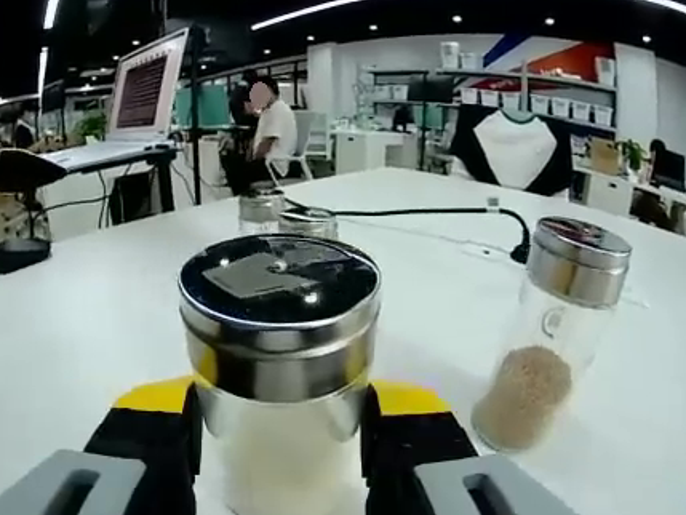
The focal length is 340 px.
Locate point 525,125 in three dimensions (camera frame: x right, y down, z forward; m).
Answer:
(0.681, -0.448, 1.026)

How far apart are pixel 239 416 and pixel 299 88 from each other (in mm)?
6377

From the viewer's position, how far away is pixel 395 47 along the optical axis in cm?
493.0

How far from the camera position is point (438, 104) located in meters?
3.456

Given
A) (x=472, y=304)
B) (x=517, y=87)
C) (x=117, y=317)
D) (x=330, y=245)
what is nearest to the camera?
(x=330, y=245)

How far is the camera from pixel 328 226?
9.43 inches

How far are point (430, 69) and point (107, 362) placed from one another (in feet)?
18.782

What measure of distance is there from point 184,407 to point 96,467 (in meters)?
0.034

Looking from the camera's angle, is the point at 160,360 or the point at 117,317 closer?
the point at 160,360

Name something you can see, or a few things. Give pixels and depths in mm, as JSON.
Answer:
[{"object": "white table", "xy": [61, 328], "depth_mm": 210}, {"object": "brown-spice shaker", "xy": [552, 349], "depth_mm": 130}, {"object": "seasoning bottle", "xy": [279, 384], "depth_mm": 72}]

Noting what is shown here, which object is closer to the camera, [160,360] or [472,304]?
[160,360]

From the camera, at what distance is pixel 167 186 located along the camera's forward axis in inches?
29.05

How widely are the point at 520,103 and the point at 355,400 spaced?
4971 mm

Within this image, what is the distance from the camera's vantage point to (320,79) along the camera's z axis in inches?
215.73

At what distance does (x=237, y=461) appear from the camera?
0.285 ft

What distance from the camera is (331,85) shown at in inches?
216.32

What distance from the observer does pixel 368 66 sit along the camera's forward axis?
5326 mm

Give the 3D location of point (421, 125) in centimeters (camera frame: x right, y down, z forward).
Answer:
(92.6, -145.0, 353.1)
